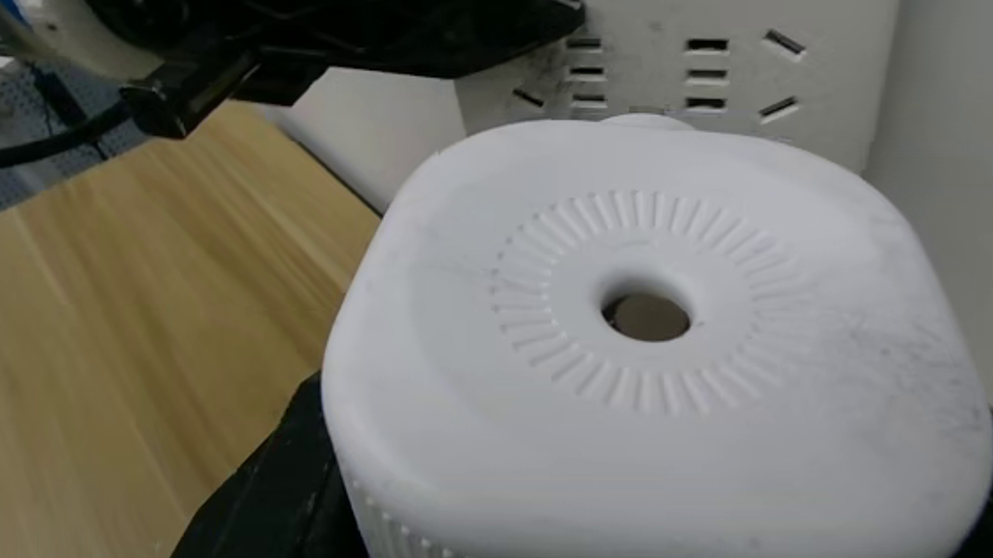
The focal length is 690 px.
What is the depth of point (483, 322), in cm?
6.3
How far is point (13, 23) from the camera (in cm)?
15.7
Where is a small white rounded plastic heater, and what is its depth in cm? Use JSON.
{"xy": [659, 422], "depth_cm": 5.8}
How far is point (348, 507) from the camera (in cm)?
6.6
